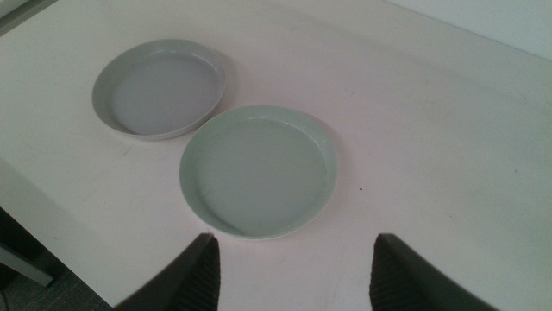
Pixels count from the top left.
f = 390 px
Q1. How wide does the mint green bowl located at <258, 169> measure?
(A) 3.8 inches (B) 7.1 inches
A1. B

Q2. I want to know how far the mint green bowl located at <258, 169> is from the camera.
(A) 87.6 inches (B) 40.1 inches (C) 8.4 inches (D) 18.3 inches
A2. D

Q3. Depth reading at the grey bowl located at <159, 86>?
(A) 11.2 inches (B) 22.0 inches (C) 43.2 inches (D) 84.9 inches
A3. B

